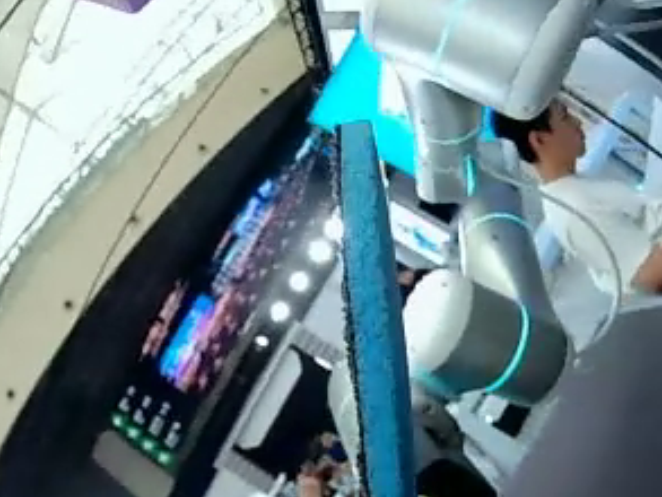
Q: is the surface at (x=218, y=172) behind the insole near (x=378, y=351) depth-wise
A: Yes.
Q: quick check: the surface at (x=132, y=330) or the surface at (x=37, y=337) closer to cam?
A: The surface at (x=37, y=337).
Q: Of the two, the surface at (x=274, y=439) and the surface at (x=123, y=96), which one is farther back?
A: The surface at (x=274, y=439).
Q: Find the depth of the surface at (x=116, y=475).
A: 6.22m.
Q: Could you estimate how far the surface at (x=46, y=333) is from the camera?
A: 5.57m.
